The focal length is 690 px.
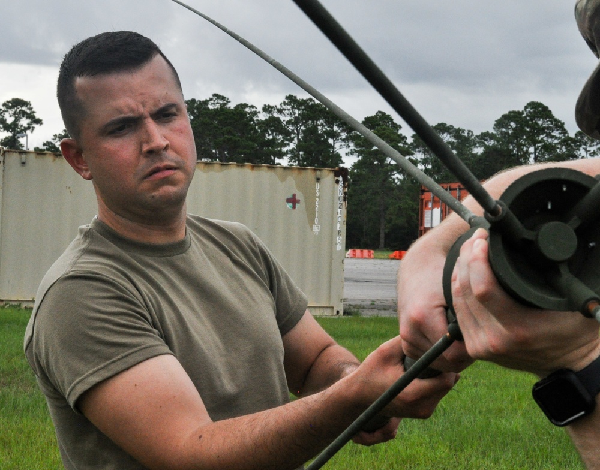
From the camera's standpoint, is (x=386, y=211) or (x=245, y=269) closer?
(x=245, y=269)

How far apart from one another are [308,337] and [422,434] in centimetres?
282

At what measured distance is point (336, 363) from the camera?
251cm

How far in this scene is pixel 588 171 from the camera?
160 centimetres

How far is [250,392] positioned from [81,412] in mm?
561

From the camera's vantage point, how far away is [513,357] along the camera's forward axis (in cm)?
109

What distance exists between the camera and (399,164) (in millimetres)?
1043

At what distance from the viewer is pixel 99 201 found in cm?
235

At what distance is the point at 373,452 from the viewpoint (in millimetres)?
4715

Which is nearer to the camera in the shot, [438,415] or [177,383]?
[177,383]

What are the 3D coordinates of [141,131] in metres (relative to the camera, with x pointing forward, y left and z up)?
(2.27, 0.52, 0.34)

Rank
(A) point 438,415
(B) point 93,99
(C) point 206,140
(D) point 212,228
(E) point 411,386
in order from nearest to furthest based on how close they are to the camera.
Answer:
1. (E) point 411,386
2. (B) point 93,99
3. (D) point 212,228
4. (A) point 438,415
5. (C) point 206,140

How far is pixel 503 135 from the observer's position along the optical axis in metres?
36.8

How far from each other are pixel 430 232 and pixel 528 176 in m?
0.76

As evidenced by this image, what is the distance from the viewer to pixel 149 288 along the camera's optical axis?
7.04 feet

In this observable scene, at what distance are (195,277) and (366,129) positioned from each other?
139 centimetres

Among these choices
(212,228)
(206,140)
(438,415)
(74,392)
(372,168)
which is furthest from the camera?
(206,140)

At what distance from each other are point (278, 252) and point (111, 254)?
411 inches

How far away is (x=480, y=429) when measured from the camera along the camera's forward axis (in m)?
5.27

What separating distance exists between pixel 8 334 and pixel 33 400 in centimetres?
347

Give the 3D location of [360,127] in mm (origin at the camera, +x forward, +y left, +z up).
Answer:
(1043, -91, 162)

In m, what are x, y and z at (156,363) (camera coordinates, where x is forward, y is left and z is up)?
(1.91, 0.40, -0.36)

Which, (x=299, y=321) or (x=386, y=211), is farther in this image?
(x=386, y=211)
